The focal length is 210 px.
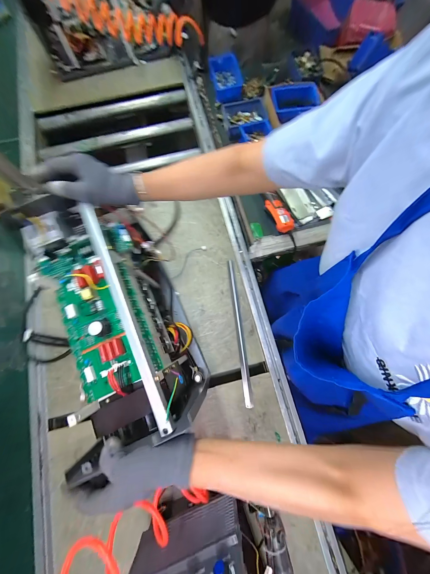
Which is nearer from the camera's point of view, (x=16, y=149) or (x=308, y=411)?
(x=308, y=411)

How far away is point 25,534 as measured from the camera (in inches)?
17.78

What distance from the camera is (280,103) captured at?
0.677 metres

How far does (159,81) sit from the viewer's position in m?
0.956

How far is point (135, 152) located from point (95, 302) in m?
0.777

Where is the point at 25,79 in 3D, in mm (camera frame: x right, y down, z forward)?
(-764, -837, 834)

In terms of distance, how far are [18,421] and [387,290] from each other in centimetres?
84.9

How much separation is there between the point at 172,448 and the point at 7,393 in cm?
59.2

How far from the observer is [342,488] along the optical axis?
224 mm

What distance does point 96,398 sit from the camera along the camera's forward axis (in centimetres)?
33.1

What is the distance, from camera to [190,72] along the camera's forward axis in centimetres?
83.1

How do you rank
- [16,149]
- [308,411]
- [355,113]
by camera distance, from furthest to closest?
1. [16,149]
2. [308,411]
3. [355,113]

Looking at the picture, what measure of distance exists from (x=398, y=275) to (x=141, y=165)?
84.1cm

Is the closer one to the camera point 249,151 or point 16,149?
point 249,151

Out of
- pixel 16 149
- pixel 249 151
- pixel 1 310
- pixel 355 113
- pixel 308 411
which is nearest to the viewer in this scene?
pixel 355 113

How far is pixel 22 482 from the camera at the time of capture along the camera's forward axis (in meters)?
0.503

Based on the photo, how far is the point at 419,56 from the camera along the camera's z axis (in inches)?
6.02

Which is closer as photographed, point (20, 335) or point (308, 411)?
point (308, 411)

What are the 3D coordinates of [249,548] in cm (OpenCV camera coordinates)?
(7.6, 57.0, 45.1)

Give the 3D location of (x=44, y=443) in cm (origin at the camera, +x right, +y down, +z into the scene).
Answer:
(-44.0, 40.2, 53.3)

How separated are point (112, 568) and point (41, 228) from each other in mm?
509

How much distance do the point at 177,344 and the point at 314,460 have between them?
1.062 feet

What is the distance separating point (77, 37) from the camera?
80.5cm
